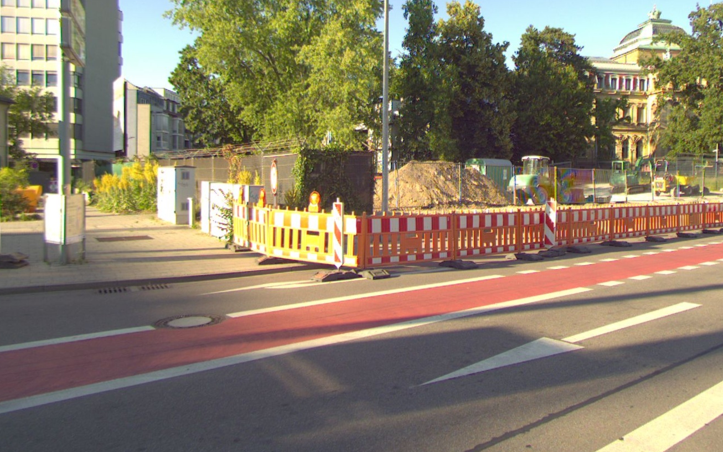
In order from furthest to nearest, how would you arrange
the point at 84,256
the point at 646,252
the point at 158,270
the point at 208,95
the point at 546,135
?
1. the point at 546,135
2. the point at 208,95
3. the point at 646,252
4. the point at 84,256
5. the point at 158,270

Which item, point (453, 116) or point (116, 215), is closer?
point (116, 215)

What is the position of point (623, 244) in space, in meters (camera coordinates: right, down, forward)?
(7.16, 0.49, 14.56)

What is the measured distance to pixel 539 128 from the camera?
49.5 meters

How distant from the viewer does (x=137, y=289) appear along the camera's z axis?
8.77m

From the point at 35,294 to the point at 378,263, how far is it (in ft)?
18.0

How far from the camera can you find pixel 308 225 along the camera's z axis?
10572mm

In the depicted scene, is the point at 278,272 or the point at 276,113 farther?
the point at 276,113

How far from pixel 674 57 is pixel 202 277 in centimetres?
7050

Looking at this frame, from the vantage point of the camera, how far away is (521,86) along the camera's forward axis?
53031mm

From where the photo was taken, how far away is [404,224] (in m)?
10.5

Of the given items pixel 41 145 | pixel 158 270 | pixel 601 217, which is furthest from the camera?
pixel 41 145

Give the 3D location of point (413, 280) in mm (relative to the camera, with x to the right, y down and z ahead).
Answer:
(897, 866, 9269)

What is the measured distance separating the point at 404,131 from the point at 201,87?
690 inches

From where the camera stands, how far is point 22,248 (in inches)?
483

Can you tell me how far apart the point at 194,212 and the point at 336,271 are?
10286 mm

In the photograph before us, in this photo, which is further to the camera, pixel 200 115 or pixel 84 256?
pixel 200 115

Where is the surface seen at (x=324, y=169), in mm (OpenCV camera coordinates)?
(-1063, -1609, 16173)

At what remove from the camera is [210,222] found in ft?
51.5

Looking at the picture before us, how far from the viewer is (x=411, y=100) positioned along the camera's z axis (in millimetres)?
48214

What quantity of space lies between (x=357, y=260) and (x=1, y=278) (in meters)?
5.65

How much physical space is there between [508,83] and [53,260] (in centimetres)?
4679

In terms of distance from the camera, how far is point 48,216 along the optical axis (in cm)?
1087
